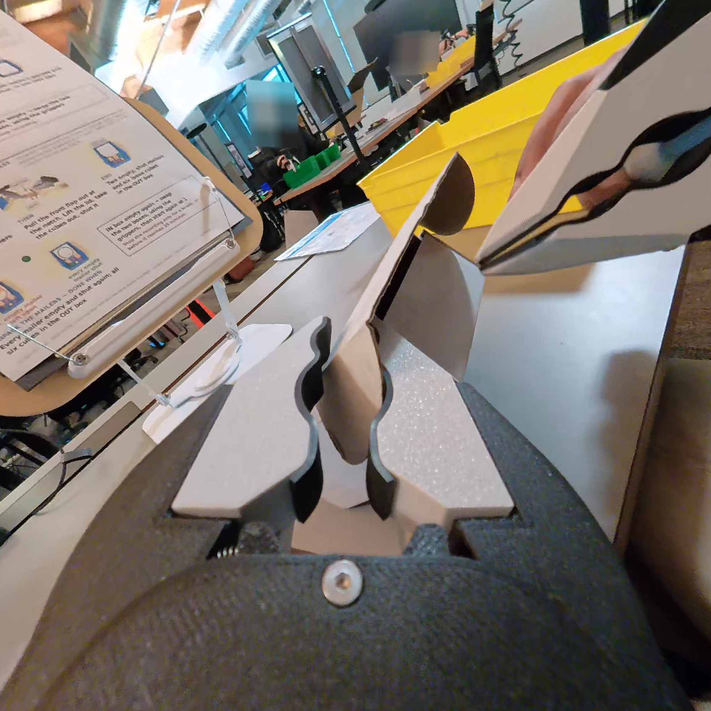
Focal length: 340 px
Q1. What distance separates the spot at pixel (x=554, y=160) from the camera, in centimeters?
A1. Approx. 11.8 cm.

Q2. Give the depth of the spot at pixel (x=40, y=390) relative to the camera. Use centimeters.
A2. Approx. 29.1 cm.

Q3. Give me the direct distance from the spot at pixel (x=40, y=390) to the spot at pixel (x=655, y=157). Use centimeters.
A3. Approx. 45.0 cm.

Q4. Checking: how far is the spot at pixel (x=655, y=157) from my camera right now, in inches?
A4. Approx. 5.9 in.

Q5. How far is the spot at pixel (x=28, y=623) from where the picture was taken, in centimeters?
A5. Approx. 28.6 cm.

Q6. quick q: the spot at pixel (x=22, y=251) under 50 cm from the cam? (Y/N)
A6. Y.

